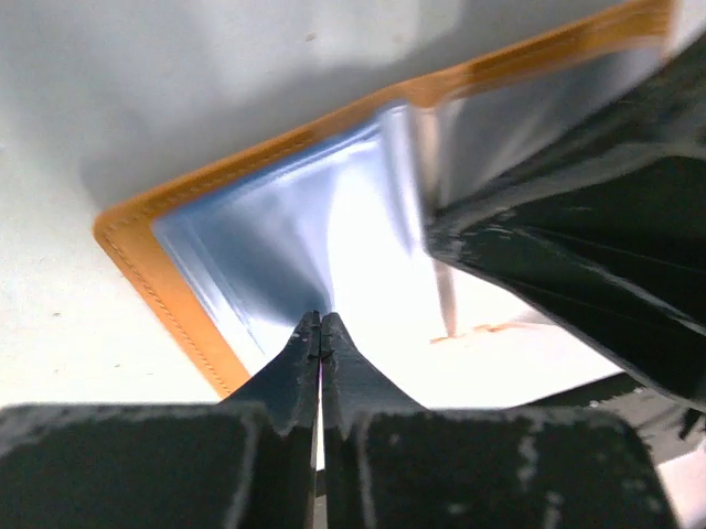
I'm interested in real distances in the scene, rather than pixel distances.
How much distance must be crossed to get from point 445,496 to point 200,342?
0.132 meters

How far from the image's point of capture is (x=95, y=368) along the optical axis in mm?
142

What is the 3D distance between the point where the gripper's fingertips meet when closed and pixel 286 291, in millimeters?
16

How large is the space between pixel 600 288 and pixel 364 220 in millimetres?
65

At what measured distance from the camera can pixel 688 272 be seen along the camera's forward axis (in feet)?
0.329

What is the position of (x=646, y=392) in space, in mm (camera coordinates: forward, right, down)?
(297, 179, 78)

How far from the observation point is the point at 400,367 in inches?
7.77

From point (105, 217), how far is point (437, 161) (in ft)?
0.302

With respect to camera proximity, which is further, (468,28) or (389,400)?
(468,28)

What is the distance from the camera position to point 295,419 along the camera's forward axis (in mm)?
69

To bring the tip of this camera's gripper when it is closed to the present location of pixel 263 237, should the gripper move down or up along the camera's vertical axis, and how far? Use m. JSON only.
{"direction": "up", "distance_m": 0.027}

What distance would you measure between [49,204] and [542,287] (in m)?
0.127

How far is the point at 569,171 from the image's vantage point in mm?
99

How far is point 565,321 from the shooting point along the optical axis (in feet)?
0.414

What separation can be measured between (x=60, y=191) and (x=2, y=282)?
31mm

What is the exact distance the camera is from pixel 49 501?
1.15 inches

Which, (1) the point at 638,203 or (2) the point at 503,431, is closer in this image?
(2) the point at 503,431

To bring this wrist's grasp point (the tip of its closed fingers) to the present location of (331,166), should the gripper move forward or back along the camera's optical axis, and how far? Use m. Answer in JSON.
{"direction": "back", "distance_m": 0.019}

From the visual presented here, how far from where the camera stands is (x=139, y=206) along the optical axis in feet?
0.388

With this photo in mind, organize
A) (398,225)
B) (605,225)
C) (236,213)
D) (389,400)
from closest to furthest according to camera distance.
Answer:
(389,400) < (605,225) < (236,213) < (398,225)

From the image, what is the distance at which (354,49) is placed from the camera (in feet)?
0.378

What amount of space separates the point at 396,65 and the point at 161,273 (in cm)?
8.5

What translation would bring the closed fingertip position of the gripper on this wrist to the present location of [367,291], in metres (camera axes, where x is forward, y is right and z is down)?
(0.013, 0.015, -0.010)

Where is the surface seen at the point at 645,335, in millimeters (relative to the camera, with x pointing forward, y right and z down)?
(113, 68, 16)

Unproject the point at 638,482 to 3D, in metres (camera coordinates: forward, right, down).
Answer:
(0.032, 0.019, 0.014)

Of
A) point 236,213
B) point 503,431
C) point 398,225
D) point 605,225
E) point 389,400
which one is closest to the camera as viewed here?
point 503,431

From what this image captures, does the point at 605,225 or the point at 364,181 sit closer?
the point at 605,225
